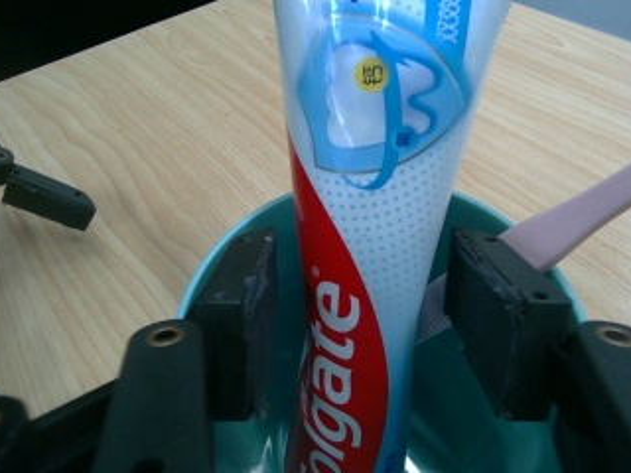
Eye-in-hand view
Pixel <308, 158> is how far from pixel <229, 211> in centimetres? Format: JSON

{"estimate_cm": 18.8}

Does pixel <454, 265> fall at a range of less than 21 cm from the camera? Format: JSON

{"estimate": true}

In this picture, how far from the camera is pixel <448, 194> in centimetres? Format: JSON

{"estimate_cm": 7.3}

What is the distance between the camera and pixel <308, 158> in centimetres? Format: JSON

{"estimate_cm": 7.0}

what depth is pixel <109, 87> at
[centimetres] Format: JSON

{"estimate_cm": 34.6}

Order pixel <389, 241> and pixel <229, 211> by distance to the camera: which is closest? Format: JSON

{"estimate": "pixel <389, 241>"}

